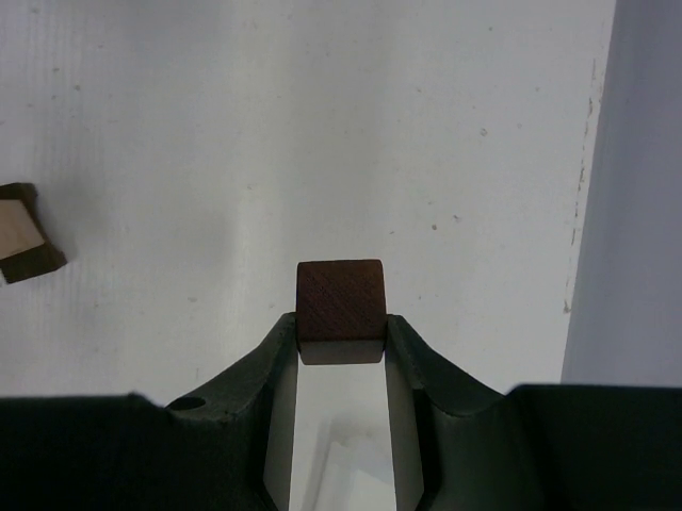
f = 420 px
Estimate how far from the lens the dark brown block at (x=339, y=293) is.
14.1 centimetres
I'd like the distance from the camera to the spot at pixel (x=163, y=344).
33.3 centimetres
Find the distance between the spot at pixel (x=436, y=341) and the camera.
43.2 centimetres
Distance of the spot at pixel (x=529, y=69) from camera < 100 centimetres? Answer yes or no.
Yes
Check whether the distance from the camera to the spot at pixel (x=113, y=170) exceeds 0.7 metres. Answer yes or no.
No
